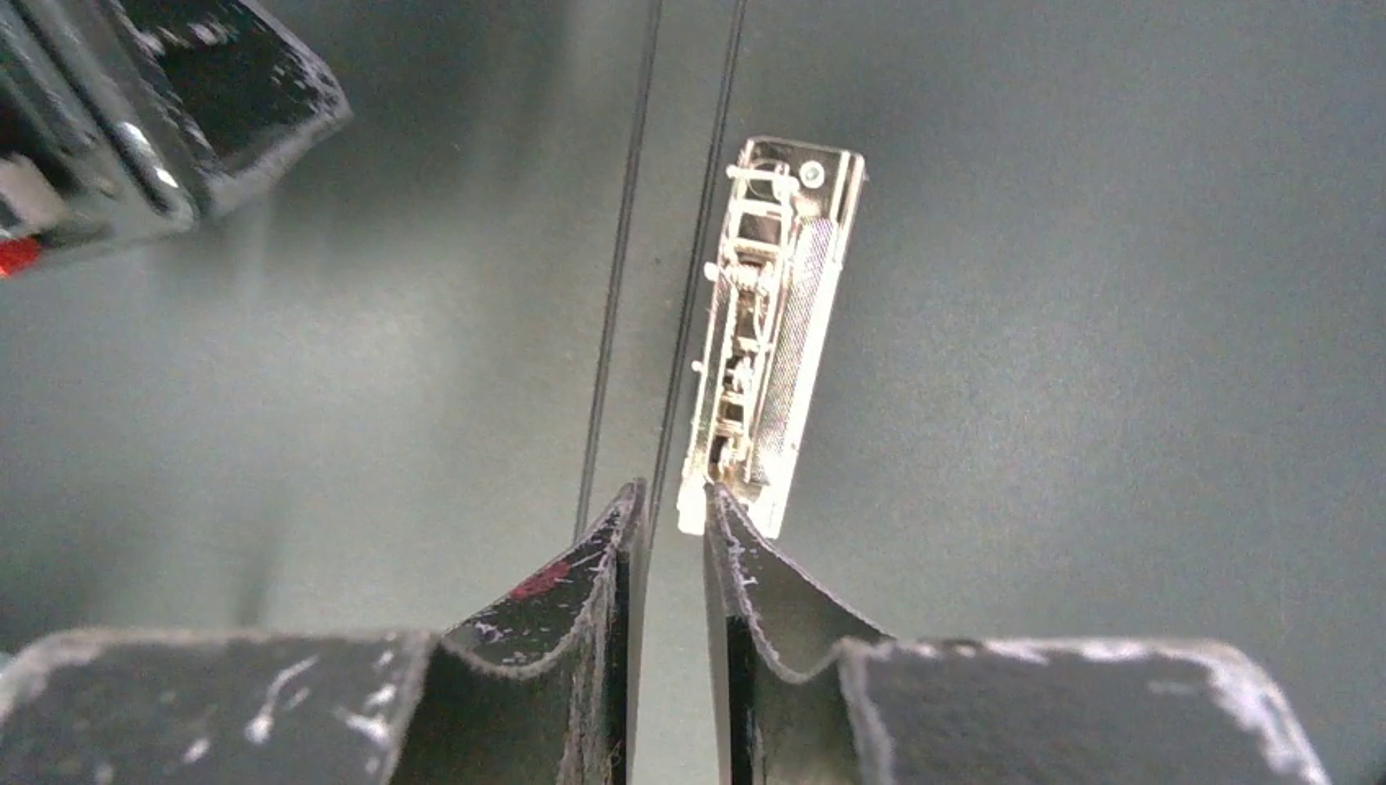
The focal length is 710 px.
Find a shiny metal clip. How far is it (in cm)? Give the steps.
Position in the image: (796, 180)
Edge pixels: (709, 328), (820, 354)
Apparent span = √((820 − 709)² + (354 − 328)²) = 114 px
True span ≈ 2.9 cm
Depth = focal length × true span ÷ apparent span = 710 × 2.9 ÷ 114 = 18.1 cm
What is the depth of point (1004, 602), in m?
0.19
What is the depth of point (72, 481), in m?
0.22
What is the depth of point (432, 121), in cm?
17.8
